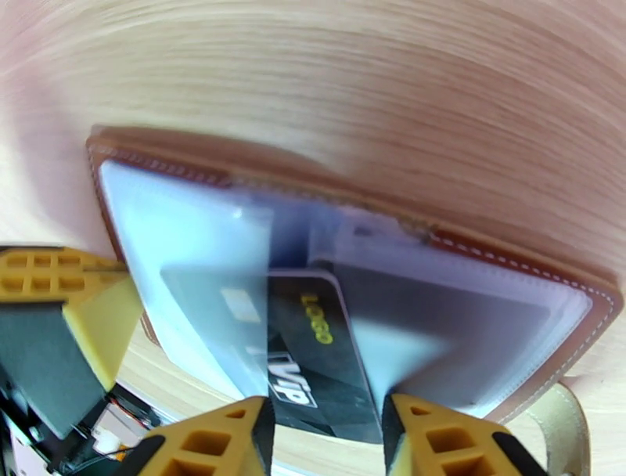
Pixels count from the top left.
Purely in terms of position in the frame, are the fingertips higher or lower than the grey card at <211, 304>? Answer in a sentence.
The fingertips are lower in the frame.
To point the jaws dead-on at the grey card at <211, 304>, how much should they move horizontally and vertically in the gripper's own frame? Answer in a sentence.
The sideways and vertical offset from the gripper's axis to the grey card at <211, 304> is 34 millimeters left and 29 millimeters up.
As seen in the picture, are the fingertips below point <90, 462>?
No.
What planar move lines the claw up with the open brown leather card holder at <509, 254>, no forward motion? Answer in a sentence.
Aiming the tool tip at the open brown leather card holder without moving forward requires 37 millimeters right and 55 millimeters up.
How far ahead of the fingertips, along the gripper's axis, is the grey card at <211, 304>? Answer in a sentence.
In the gripper's forward direction, the gap from the tips to the grey card at <211, 304> measures 14 millimeters.
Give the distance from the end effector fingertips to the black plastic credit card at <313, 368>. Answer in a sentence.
The gap between the jaw tips and the black plastic credit card at <313, 368> is about 15 millimeters.
